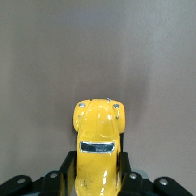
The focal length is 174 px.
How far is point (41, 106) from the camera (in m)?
0.179
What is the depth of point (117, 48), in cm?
17.4
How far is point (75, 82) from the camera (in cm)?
17.7
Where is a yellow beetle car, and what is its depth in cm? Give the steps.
Location: (98, 152)
Edges: (77, 152), (120, 151)
Span in the image = √((120 - 77)² + (152 - 151)²) = 43 px
Physical span ≈ 3.7 cm
Depth = focal length · physical span / span in the image = 174 · 3.7 / 43 = 15.0 cm
